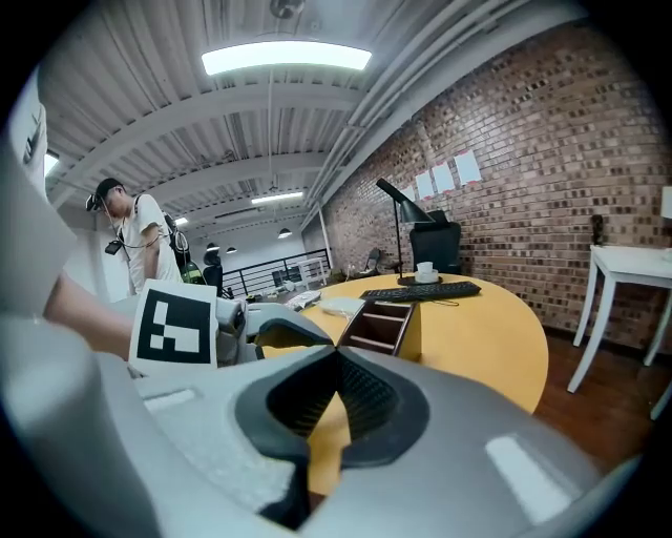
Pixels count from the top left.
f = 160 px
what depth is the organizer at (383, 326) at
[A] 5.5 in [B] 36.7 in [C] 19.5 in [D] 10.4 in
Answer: [D]
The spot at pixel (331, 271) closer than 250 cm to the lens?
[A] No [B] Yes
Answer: [A]
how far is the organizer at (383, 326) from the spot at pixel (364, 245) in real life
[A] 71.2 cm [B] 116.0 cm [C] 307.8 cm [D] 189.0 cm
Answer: [C]
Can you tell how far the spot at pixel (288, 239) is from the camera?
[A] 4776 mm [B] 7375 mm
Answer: [A]
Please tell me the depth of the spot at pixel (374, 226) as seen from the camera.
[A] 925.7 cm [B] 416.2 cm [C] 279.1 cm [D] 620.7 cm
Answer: [C]
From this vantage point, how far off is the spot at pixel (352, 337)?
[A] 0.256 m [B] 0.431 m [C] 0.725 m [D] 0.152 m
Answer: [A]
